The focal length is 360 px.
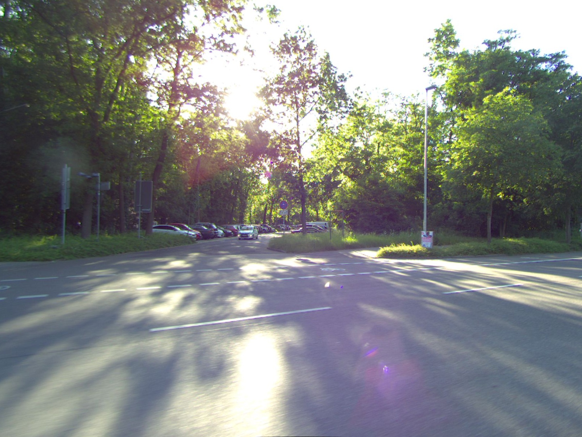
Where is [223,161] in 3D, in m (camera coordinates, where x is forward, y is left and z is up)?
(68.26, 12.63, 10.34)

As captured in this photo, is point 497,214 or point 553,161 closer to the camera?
point 553,161

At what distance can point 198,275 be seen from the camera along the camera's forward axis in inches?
391

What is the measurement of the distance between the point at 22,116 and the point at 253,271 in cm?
2130

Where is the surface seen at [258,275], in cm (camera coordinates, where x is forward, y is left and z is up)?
(1000, 89, -153)

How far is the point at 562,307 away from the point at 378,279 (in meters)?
3.88

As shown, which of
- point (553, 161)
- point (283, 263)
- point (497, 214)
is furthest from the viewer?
point (497, 214)

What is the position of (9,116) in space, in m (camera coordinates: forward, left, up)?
(25.37, 19.32, 6.73)

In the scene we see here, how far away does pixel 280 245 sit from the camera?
72.9 ft

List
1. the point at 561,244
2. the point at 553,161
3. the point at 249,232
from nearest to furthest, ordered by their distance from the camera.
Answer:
the point at 553,161, the point at 561,244, the point at 249,232

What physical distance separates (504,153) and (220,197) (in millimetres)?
55254

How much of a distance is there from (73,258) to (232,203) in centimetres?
5401

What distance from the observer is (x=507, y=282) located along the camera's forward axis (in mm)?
8744

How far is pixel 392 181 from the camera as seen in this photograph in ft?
134

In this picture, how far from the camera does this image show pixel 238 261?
13.7m

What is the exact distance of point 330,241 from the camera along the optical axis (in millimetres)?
22129

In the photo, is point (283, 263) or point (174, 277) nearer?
point (174, 277)

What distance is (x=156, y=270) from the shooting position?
1088 cm

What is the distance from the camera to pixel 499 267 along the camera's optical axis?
1200 centimetres

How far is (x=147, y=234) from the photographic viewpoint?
26.4 metres

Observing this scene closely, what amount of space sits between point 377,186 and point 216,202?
40.2 metres

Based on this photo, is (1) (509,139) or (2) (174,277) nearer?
(2) (174,277)

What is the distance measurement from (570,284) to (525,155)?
1171 centimetres
